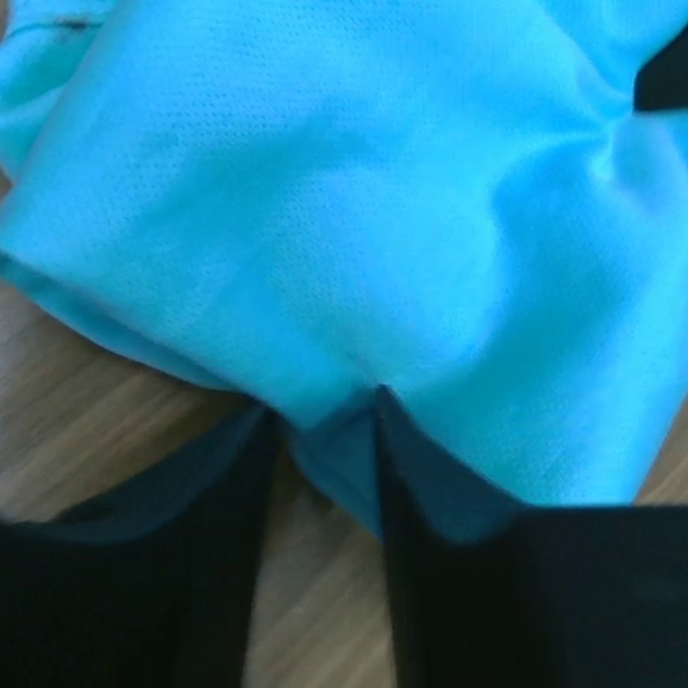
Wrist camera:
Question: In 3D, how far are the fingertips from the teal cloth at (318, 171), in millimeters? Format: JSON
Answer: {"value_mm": 54}

